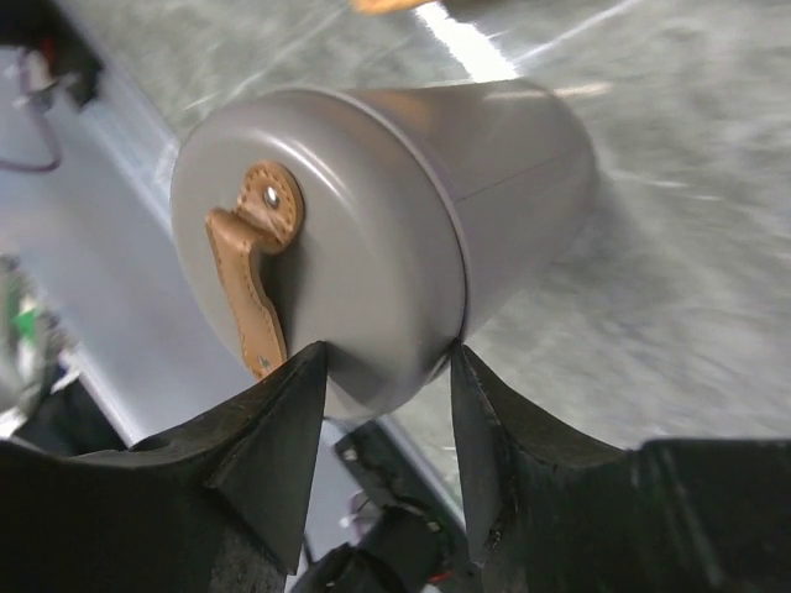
> How far do the arm's fingertips sit from the brown leather strap at (251,234)?
1. 5.4cm
2. 19.1cm
3. 35.9cm
4. 10.1cm
1
